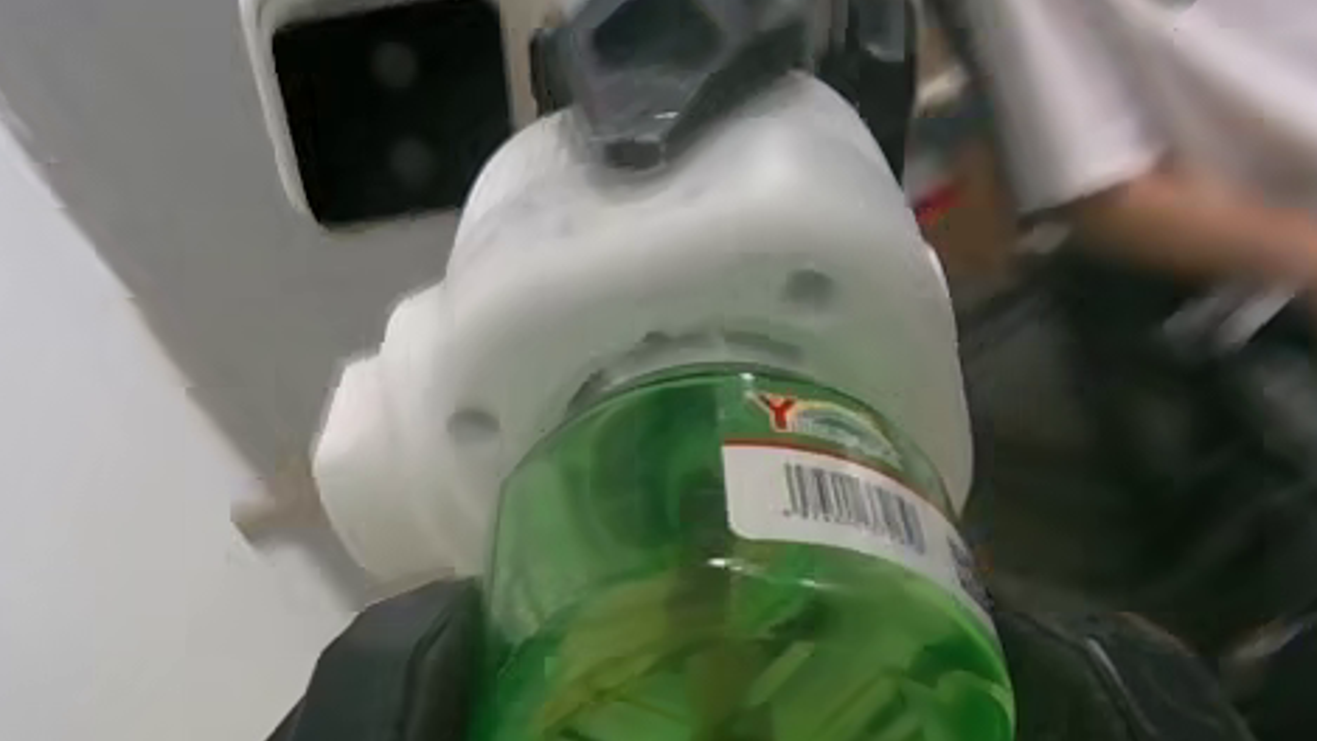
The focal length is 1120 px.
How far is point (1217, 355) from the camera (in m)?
0.851
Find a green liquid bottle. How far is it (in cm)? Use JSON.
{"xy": [751, 705], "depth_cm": 8.1}
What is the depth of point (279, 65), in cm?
18.6
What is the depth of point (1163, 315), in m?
0.852
